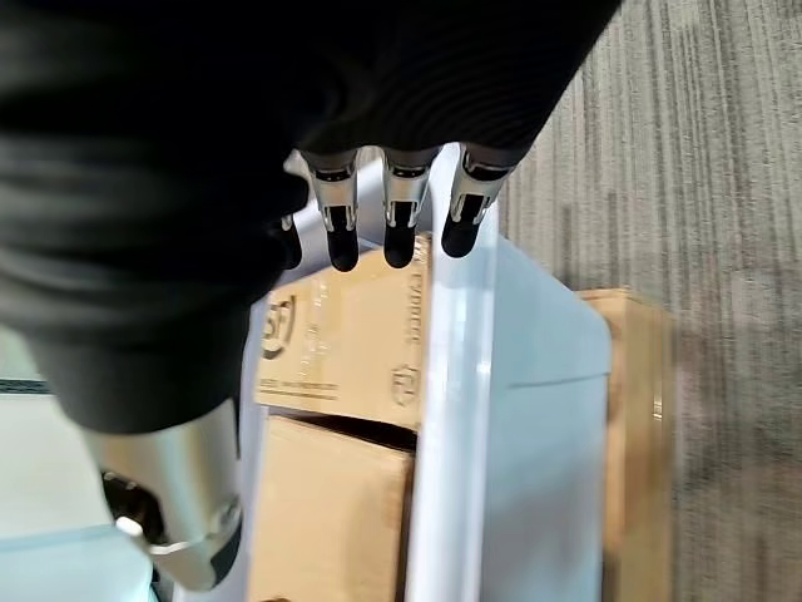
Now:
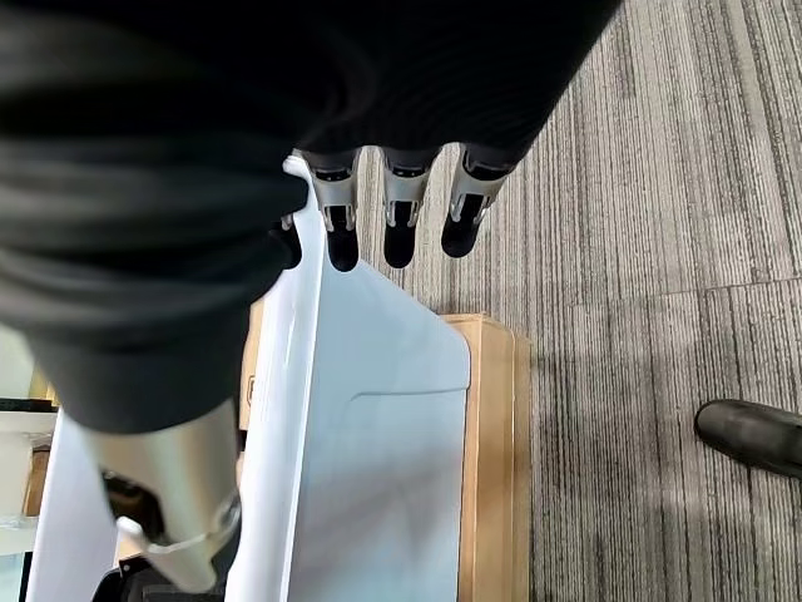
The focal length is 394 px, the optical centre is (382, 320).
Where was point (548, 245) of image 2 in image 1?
[693, 202]
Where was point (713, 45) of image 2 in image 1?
out of view
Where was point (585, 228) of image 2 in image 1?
[743, 179]
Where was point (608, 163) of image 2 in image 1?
[770, 98]
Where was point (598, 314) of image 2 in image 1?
[764, 279]
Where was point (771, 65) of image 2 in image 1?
out of view
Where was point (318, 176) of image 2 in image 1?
on the gripper
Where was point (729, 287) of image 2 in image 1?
out of view
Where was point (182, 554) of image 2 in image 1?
on the gripper
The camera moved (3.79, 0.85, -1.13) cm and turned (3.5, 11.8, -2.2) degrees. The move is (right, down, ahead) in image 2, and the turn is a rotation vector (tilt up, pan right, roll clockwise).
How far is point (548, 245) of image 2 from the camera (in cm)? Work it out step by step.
In image 1: (693, 202)
Lens distortion: small
Without the rotation = (693, 202) rotated by (-3.5, -11.8, 2.2) degrees = (578, 249)
Shift in x = 578 − 548 = 30 px
Pixels from centre = 578 − 382 = 196 px
Depth = (focal length × move right − pixels from centre × move ahead) ÷ shift = (394 × 3.79 − 196 × (-1.13)) ÷ 30 = (1493.26 − (-221.48)) ÷ 30 = 1714.74 ÷ 30 = 57.2 cm
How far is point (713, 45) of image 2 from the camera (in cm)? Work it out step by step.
In image 1: out of view, so can't triangulate
Estimated depth ≈ 50.9 cm
